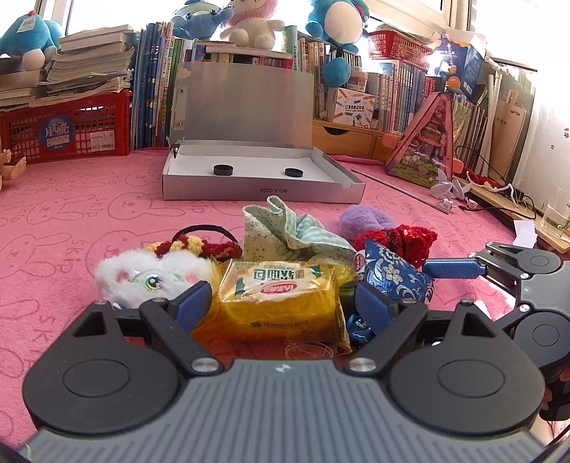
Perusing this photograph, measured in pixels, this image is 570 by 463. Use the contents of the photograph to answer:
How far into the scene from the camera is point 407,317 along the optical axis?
8.3cm

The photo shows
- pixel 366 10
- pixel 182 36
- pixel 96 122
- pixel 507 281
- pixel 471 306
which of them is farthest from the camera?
pixel 366 10

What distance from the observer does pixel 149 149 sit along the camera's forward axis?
519mm

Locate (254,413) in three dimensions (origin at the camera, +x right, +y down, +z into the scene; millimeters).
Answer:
(-6, 39, 44)

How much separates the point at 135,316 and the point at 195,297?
0.114ft

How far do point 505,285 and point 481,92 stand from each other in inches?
36.05

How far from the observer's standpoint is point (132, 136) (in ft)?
1.620

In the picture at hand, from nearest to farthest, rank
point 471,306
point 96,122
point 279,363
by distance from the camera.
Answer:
point 279,363 < point 471,306 < point 96,122

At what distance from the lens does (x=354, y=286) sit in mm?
187

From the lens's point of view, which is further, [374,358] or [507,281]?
[507,281]

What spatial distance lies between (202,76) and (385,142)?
0.471 m

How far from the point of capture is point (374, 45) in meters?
0.656

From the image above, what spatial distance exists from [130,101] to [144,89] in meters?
0.039

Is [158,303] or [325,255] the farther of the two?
[325,255]

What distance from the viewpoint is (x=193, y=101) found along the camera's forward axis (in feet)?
1.652

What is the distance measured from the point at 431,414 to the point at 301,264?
0.134 meters

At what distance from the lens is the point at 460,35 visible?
629mm

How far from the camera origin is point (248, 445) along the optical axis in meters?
0.036

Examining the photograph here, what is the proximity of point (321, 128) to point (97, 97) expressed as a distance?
53.4cm

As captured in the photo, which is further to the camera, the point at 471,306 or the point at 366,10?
the point at 366,10

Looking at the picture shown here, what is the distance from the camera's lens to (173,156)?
1.442 feet

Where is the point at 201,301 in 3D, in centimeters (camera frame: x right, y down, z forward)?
(-4.1, 3.8, 12.4)

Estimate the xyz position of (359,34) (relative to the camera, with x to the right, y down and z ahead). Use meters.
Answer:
(0.217, -0.550, 0.608)
